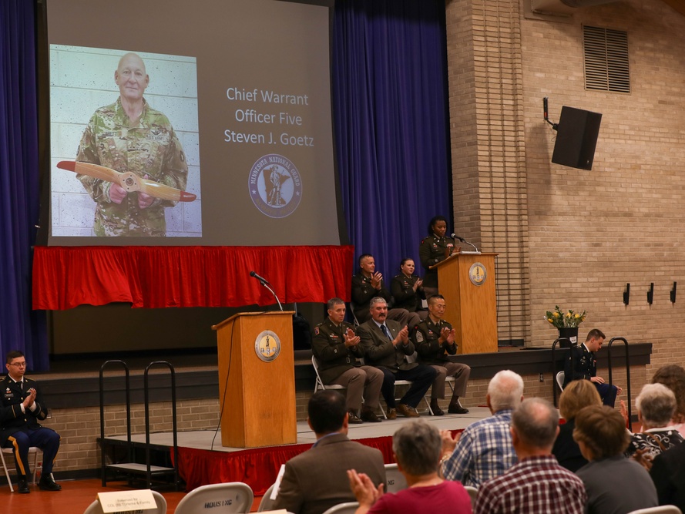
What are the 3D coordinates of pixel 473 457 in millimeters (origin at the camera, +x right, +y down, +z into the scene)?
(592, 905, 4231)

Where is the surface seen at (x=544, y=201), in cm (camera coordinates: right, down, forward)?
(273, -75, 1266)

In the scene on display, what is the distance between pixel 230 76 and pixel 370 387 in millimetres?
3918

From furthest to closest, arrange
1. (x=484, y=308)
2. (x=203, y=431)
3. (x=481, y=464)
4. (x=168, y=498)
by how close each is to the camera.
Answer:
(x=484, y=308) → (x=203, y=431) → (x=168, y=498) → (x=481, y=464)

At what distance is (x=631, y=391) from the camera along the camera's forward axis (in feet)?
39.8

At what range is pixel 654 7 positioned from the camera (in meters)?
14.0

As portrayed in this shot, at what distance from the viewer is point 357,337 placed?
8906mm

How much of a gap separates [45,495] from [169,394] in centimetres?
158

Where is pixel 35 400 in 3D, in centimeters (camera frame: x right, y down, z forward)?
(-266, 124, 814)

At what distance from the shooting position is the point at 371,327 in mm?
9811

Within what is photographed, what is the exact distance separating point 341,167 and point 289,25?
6.09ft

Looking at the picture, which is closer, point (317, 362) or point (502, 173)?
point (317, 362)

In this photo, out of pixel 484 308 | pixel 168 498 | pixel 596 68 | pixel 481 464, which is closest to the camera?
pixel 481 464

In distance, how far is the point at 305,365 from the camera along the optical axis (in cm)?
979

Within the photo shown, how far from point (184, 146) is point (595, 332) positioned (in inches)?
198

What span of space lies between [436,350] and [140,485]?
3482mm

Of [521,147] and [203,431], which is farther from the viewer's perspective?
[521,147]

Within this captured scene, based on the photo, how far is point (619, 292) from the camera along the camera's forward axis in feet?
43.5

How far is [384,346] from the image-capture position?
9.65 meters

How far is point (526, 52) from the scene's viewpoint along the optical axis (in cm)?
1270

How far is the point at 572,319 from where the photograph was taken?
11849mm

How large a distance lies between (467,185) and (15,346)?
605 cm

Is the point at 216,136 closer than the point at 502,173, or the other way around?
the point at 216,136
